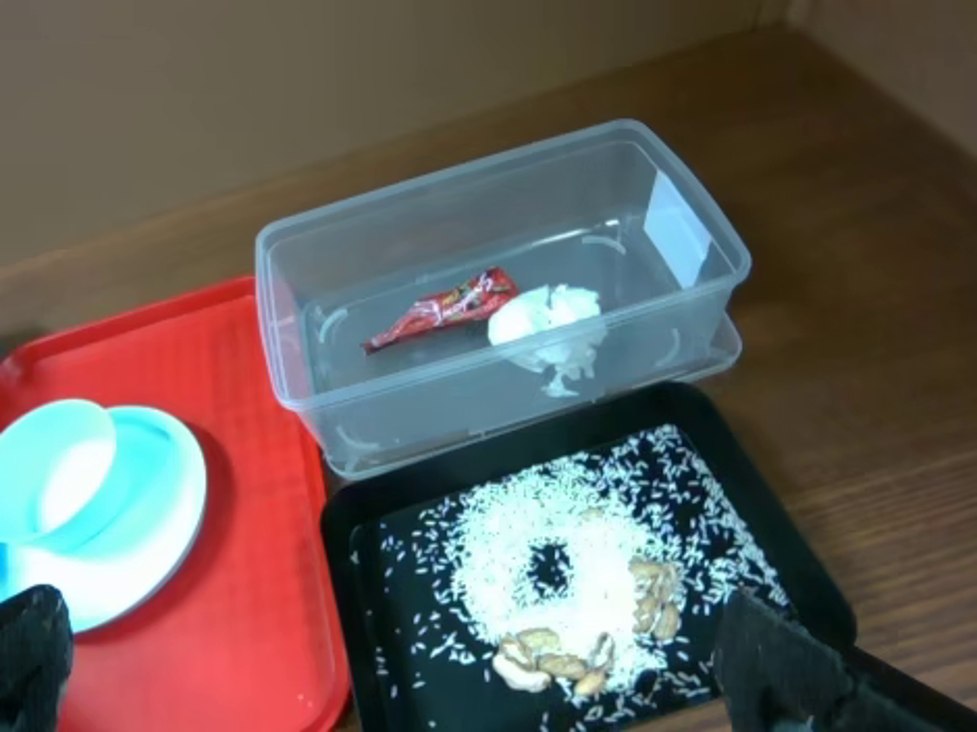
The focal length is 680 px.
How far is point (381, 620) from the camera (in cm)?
43.2
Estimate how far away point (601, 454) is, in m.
0.470
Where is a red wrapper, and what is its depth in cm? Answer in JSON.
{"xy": [470, 302], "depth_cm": 55.2}
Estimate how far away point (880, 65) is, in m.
0.631
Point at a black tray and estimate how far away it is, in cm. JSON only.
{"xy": [462, 699], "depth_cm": 39.7}
